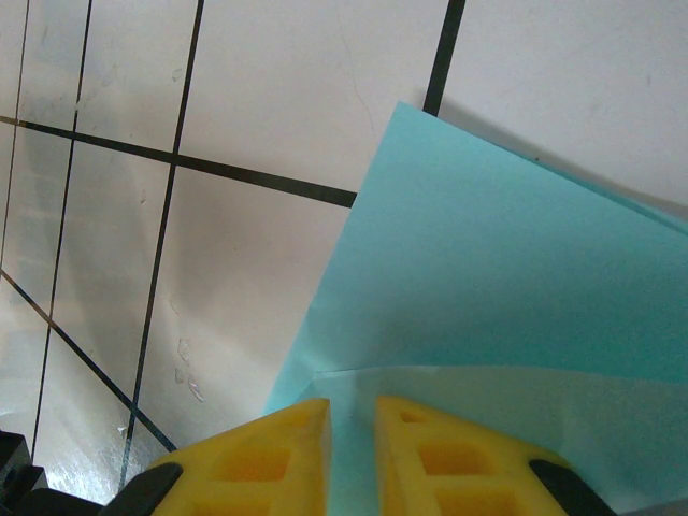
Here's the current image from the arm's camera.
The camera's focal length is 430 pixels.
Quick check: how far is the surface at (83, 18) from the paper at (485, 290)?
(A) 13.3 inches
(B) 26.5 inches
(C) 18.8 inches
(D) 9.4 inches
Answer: D
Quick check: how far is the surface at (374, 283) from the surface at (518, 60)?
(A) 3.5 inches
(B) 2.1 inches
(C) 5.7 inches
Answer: B
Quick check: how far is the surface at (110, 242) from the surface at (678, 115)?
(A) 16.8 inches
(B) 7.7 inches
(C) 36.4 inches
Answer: B
